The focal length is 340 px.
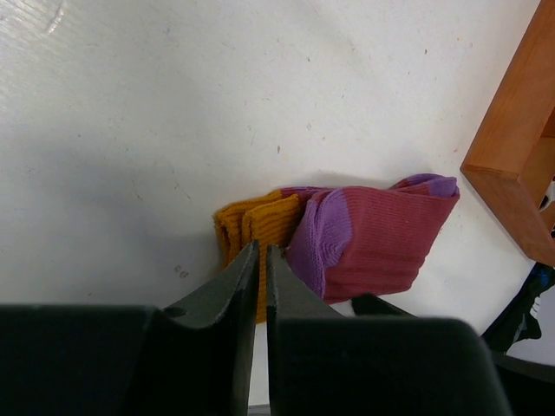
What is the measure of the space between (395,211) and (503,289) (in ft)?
1.304

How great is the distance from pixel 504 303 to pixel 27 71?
0.642 meters

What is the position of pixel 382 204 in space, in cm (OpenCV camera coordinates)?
(7.0, -0.4, 22.3)

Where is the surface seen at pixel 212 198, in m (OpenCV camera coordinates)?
(-0.032, -0.006, 0.173)

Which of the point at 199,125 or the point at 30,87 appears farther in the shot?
the point at 199,125

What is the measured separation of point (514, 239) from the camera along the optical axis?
467mm

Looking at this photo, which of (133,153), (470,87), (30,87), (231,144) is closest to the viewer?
(30,87)

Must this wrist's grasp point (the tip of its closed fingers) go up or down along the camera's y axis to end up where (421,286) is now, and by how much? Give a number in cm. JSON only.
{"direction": "down", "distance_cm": 5.9}

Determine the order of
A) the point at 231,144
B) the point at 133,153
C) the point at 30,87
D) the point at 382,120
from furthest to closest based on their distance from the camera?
the point at 382,120 > the point at 231,144 > the point at 133,153 > the point at 30,87

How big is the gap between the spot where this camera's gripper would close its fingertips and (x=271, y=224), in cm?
3.4

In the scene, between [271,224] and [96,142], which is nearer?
[96,142]

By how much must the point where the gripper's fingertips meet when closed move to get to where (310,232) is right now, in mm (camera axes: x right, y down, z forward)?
(24, -6, 28)

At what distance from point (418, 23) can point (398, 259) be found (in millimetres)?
166

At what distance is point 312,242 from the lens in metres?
0.178

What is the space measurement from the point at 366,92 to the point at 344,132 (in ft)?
0.098

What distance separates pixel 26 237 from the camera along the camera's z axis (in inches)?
5.08

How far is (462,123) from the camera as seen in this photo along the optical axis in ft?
0.984

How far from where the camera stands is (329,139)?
0.209 metres

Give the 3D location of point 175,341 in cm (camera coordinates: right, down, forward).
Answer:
(-1.2, 1.5, 3.9)

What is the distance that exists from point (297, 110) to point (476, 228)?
300mm

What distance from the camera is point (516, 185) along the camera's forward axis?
0.292 m

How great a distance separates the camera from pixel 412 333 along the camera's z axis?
3.3cm

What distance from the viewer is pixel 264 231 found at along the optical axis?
0.179 m

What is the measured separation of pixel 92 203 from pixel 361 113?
0.165m

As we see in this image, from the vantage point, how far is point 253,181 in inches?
7.27

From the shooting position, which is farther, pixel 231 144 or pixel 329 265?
pixel 329 265

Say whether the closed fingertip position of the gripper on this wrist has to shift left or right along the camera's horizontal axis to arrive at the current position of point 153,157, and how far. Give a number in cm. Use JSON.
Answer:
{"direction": "left", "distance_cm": 4.8}
